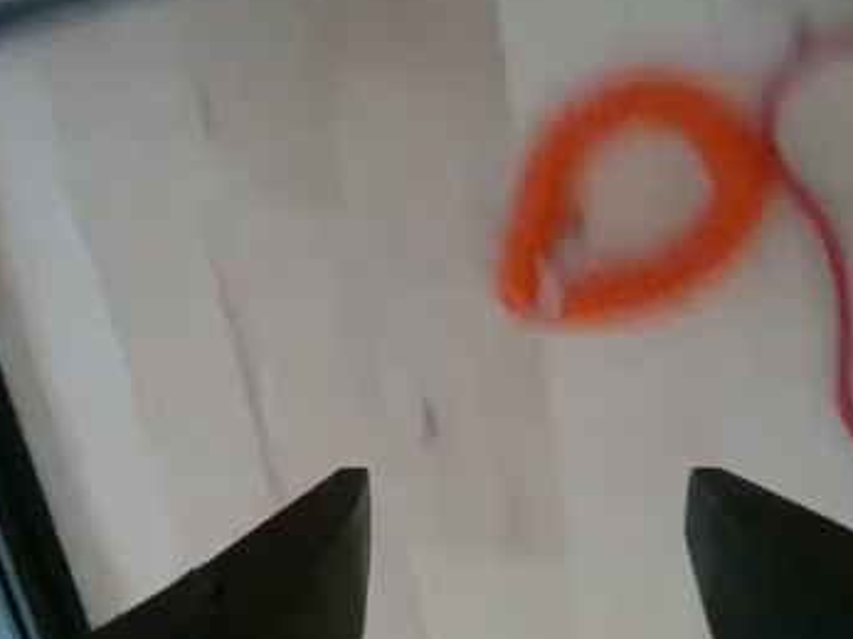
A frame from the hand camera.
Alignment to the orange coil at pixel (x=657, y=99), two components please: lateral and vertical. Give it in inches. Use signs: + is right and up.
+1.1, +1.9
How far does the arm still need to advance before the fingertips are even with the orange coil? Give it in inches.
2.4
